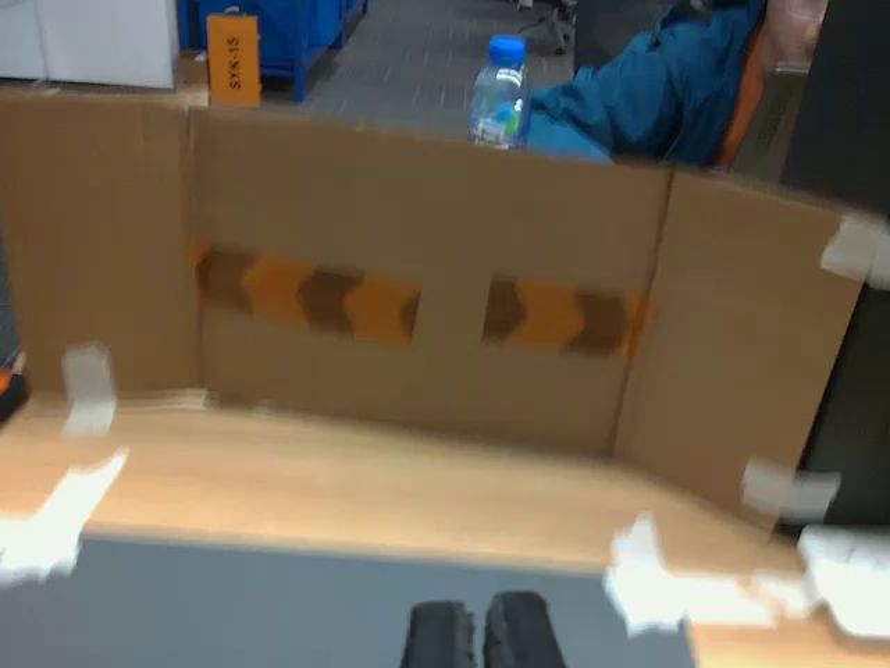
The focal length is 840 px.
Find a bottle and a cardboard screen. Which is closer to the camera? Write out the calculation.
Bottle: pixel (499, 89), depth ≈ 98.8 cm
Cardboard screen: pixel (419, 319), depth ≈ 59.6 cm
Comparison: 59.6 < 98.8
Answer: cardboard screen
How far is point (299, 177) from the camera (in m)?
0.560
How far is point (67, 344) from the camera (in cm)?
60.5
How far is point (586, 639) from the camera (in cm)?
46.9
